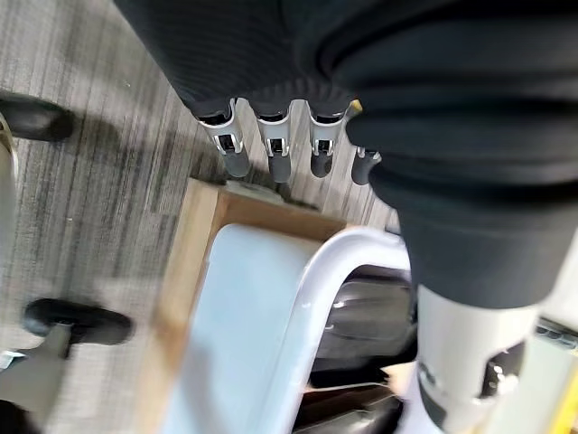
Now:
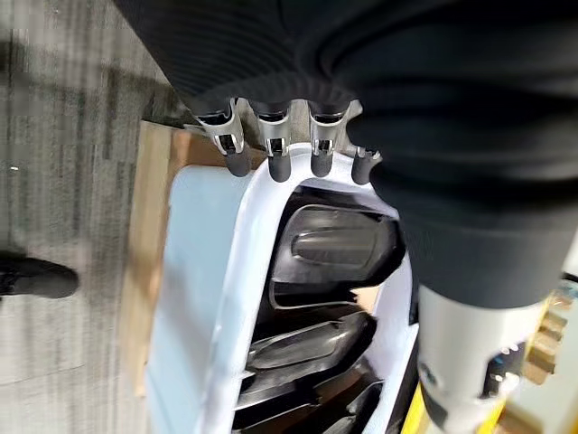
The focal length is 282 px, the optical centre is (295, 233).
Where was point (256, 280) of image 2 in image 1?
[301, 371]
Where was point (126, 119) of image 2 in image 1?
[176, 177]
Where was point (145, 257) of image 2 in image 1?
[176, 311]
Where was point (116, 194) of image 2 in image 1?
[157, 245]
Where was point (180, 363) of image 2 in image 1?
out of view
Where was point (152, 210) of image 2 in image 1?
[188, 264]
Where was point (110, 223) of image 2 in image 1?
[147, 272]
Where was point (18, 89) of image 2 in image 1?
[85, 150]
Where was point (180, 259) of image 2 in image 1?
[211, 319]
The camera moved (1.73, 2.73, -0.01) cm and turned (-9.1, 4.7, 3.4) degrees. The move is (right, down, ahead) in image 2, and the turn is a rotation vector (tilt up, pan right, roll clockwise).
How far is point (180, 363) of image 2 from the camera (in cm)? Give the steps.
Match in image 1: out of view, so can't triangulate
Estimated depth ≈ 35.1 cm
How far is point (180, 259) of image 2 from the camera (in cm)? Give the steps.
Match in image 1: (211, 319)
Lens distortion: small
Without the rotation = (211, 319) rotated by (9.1, -4.7, -3.4) degrees = (193, 279)
Disparity in y = 279 − 259 = 20 px
Pixels from centre = 279 − 233 = 46 px
Depth = (focal length × move down − pixels from centre × move ahead) / disparity = (282 × 2.73 − 46 × (-0.01)) / 20 = (769.86 − (-0.46)) / 20 = 770.32 / 20 = 38.5 cm
